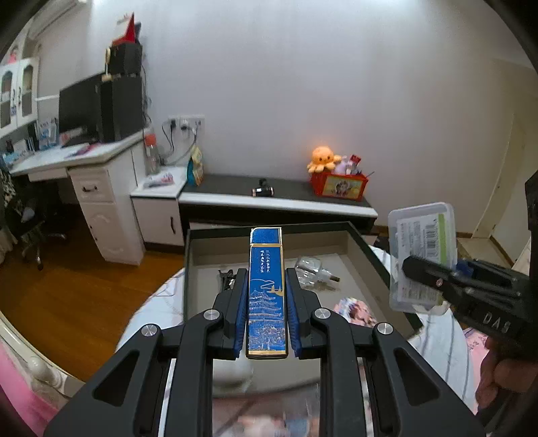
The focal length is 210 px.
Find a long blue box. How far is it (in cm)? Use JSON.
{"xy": [267, 302], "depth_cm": 9.2}
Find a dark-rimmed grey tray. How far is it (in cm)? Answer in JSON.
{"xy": [187, 262], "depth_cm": 24.9}
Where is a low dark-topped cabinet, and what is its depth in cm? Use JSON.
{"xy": [278, 201], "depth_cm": 112.7}
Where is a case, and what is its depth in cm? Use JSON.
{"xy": [421, 235], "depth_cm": 12.7}
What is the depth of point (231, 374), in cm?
13.9
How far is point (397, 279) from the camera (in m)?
0.144
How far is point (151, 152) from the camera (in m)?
1.105
